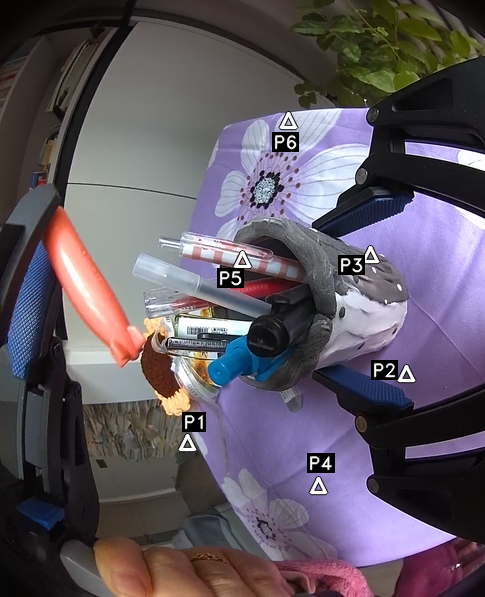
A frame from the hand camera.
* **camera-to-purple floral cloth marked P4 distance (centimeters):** 16.7
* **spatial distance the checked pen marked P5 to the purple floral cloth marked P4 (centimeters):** 22.3
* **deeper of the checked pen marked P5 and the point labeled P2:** point labeled P2
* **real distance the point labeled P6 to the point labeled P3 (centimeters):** 20.7
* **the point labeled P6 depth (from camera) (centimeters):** 20.4
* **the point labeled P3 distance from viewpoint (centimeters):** 11.0
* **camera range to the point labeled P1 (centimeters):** 134.1
